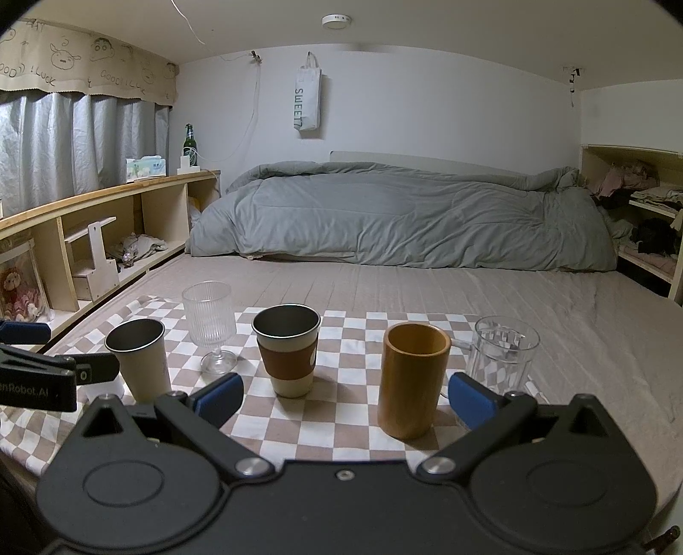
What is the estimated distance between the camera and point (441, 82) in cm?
122.6

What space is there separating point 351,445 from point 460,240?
3.298 ft

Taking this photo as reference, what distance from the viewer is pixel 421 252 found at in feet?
3.751

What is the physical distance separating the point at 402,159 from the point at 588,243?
94.1 cm

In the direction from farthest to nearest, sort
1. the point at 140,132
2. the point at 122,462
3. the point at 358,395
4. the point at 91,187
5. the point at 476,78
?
the point at 476,78
the point at 140,132
the point at 91,187
the point at 358,395
the point at 122,462

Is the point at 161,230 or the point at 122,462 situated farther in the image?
the point at 161,230

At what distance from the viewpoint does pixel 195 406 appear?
9.4 centimetres

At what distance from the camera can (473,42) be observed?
99.1 cm

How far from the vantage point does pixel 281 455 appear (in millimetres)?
309

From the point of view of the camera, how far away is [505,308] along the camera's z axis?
2.711 feet

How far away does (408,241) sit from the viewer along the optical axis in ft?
3.751

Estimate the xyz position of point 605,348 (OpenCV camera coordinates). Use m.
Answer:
(0.652, 0.133, 0.604)

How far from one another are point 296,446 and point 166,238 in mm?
1223

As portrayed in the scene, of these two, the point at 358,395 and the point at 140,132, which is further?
the point at 140,132

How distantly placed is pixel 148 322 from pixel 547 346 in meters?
0.793

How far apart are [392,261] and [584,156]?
1.333 meters

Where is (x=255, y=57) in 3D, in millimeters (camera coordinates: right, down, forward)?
(-442, -1132, 1153)

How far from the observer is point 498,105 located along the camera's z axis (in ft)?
4.101

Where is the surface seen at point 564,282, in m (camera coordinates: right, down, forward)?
(0.822, -0.052, 1.010)

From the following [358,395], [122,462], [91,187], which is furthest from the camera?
[91,187]

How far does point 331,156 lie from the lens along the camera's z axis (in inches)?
54.77

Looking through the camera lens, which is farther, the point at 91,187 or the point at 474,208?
the point at 474,208

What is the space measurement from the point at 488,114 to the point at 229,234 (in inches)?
52.04
